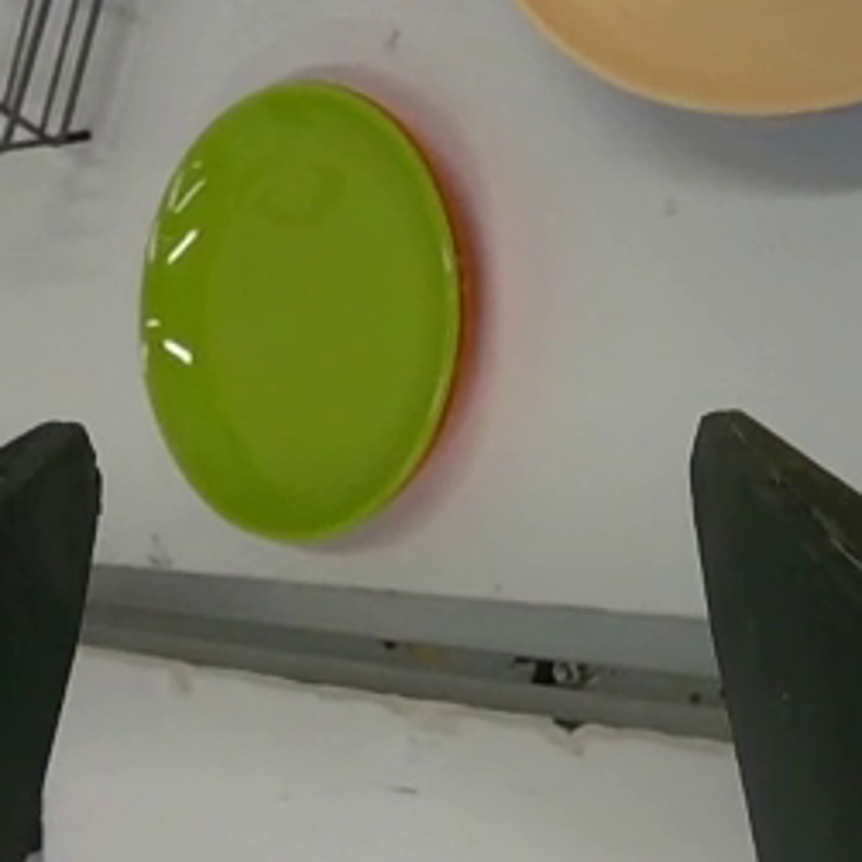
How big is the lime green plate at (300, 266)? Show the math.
Actual size ≈ 15.1 cm
Opposite edges: (302, 84), (302, 540)
Size in pixels = 540 - 84 = 456 px
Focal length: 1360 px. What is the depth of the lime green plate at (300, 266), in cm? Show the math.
Distance from the camera = focal length · actual size / size in pixels = 1360 · 15.1 / 456 = 45.0 cm
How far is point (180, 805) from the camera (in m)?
0.502
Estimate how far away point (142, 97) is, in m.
0.532
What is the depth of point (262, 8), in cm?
49.1
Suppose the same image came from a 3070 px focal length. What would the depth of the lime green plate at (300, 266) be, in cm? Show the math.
Distance from the camera = focal length · actual size / size in pixels = 3070 · 15.1 / 456 = 101.7 cm
